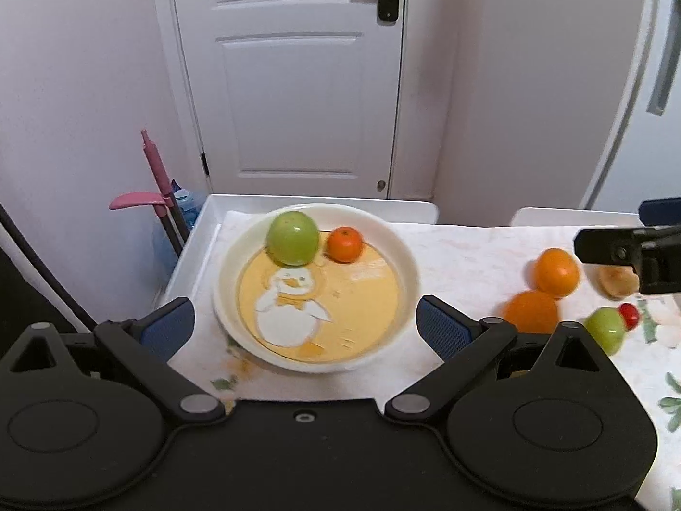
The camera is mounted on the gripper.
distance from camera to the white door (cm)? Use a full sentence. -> Along the camera's viewing axis, the white door is 112.3 cm out.
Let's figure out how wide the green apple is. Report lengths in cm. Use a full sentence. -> The green apple is roughly 5.4 cm across.
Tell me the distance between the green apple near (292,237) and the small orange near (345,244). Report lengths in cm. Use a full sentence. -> The distance from the green apple to the small orange is 5.6 cm.
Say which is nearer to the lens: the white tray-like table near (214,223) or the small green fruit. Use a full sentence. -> Out of the white tray-like table and the small green fruit, closest to the camera is the small green fruit.
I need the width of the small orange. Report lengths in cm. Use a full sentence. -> The real width of the small orange is roughly 4.0 cm.
